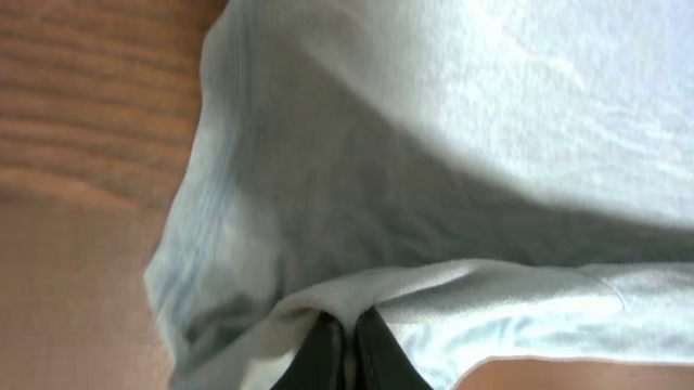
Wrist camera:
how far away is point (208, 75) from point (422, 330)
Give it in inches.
7
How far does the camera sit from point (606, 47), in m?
0.21
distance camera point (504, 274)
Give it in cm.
21
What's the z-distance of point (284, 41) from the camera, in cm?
17
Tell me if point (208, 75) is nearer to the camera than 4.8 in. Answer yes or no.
No.
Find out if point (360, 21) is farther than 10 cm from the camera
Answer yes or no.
Yes.
